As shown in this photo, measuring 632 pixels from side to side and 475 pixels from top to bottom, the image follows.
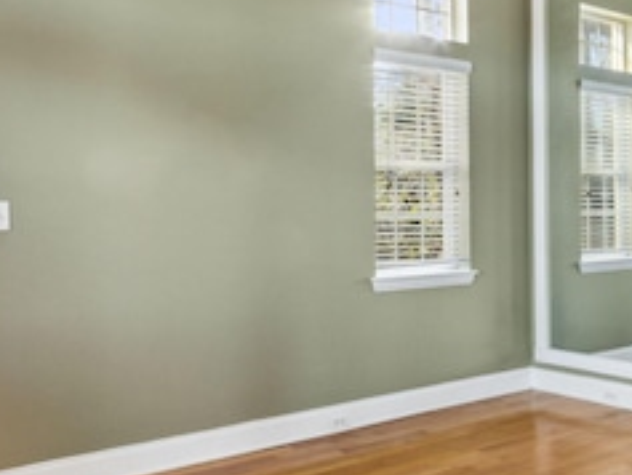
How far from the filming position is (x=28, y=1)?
143 inches

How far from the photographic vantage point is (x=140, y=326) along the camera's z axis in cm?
391

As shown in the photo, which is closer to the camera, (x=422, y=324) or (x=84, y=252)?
(x=84, y=252)

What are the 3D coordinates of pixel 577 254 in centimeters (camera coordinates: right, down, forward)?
(177, 11, 516)

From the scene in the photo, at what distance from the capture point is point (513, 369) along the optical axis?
5.29m

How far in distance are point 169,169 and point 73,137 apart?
45 cm

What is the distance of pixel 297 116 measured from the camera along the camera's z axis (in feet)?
14.3

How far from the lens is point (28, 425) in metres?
3.66

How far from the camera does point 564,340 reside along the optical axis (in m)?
5.23

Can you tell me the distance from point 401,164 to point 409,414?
59.3 inches

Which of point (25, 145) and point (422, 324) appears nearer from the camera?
point (25, 145)

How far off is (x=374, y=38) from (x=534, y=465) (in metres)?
2.52

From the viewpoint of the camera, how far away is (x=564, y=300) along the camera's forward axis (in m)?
5.24

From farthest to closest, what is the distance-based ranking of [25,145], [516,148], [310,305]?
[516,148] → [310,305] → [25,145]

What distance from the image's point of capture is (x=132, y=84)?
388 centimetres

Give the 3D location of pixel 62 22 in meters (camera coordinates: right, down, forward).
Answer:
(-1.08, -0.95, 3.71)

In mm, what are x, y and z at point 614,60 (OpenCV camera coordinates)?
(1970, -1169, 4998)

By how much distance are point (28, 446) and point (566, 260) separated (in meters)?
3.37

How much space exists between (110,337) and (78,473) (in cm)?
61

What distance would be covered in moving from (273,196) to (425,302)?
48.7 inches

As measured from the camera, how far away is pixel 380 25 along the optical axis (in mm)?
4711

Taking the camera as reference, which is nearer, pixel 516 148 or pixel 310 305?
pixel 310 305

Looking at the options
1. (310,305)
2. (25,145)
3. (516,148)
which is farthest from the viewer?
(516,148)
